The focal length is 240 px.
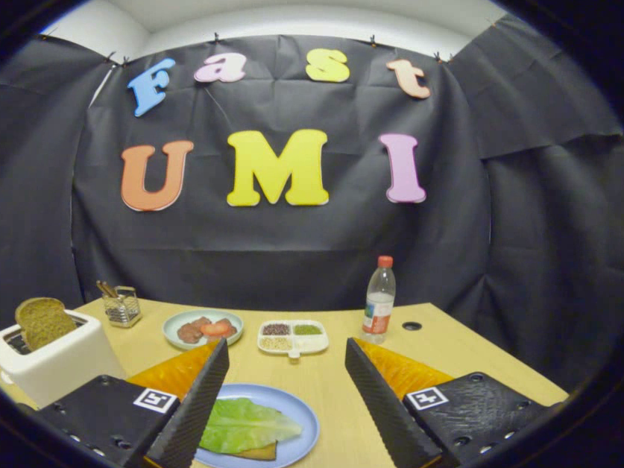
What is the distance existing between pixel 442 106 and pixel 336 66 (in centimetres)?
51.0

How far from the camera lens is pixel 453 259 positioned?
0.863 metres

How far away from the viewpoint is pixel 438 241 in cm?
86.7

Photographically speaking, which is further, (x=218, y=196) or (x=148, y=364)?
(x=218, y=196)

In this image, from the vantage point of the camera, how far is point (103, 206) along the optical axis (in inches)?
26.49

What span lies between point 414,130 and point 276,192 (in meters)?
0.630

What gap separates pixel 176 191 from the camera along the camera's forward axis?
0.763m

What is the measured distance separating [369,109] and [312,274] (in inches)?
30.45

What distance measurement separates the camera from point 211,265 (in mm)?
781

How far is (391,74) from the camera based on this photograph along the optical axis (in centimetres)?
80.7

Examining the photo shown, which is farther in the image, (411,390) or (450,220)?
(450,220)

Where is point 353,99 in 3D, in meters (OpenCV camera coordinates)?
(0.182, -0.630, 0.826)

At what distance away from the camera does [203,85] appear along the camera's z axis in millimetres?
745

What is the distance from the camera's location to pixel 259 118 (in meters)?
0.790

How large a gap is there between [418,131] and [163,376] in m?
1.061

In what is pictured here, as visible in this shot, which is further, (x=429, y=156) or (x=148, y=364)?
(x=429, y=156)

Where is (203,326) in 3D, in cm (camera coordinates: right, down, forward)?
(-26.0, 26.1, 50.2)

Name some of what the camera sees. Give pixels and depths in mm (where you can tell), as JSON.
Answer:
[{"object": "blue plate", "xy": [297, 410], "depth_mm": 244}, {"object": "wooden table", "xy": [332, 388], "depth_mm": 326}, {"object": "white toaster", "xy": [55, 358]}, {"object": "green leaf", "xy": [245, 425]}, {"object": "wire holder", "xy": [122, 306]}, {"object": "red cap", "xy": [385, 261], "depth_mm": 486}]
